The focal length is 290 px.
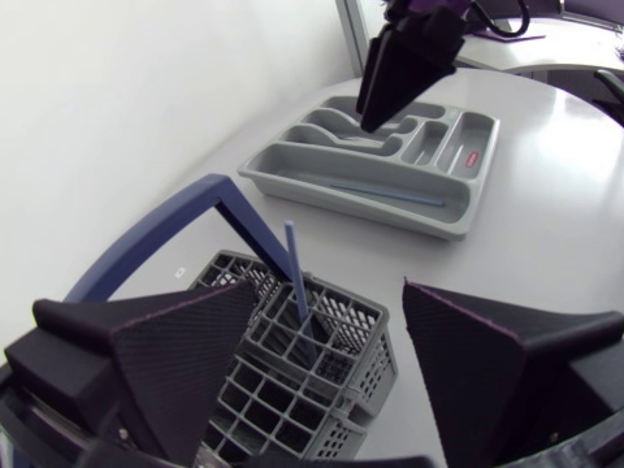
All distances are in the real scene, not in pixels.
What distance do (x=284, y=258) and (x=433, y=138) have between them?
0.372 meters

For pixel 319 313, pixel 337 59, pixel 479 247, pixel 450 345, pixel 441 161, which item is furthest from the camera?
pixel 337 59

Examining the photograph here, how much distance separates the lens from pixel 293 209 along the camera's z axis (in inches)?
17.35

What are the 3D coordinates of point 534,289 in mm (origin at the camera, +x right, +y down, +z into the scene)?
(222, 61, 232)

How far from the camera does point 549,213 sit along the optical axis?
0.279 m

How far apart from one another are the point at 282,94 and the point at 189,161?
1.305 ft

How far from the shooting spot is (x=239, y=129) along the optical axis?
787 millimetres

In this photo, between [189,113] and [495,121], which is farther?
[189,113]

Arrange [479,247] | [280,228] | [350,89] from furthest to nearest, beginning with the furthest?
[350,89] → [280,228] → [479,247]

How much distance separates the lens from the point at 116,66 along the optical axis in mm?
456

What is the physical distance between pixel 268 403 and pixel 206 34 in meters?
0.801

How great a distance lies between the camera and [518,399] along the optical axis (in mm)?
37

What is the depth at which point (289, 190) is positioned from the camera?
42.1cm

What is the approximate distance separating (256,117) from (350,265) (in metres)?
0.656

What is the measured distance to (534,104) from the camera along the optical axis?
447 millimetres

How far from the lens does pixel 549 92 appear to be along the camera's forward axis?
1.524ft

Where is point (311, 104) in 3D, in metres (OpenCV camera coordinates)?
(-0.006, -0.345, 0.737)

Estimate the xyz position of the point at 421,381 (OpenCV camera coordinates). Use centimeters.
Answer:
(9.2, 13.0, 22.1)

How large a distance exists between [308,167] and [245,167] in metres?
0.105

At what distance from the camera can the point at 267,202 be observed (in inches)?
18.86

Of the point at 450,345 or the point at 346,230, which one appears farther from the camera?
the point at 346,230

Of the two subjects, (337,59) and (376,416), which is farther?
(337,59)

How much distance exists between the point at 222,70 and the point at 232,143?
21.0 centimetres
